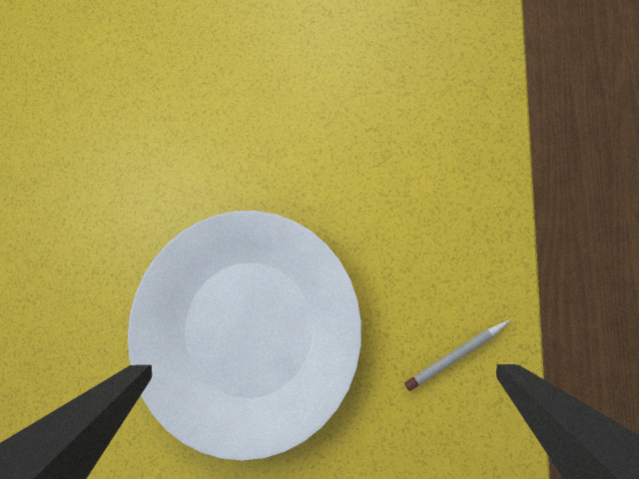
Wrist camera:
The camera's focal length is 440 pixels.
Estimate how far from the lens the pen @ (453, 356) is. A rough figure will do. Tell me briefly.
From the lens, the pen @ (453, 356) is about 37 centimetres away.
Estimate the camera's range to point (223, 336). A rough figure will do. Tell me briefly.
The camera sees point (223, 336) at a depth of 41 centimetres.
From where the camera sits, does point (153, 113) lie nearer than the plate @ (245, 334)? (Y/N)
N
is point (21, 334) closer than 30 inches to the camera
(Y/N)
Y
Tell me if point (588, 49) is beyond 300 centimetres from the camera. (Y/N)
N
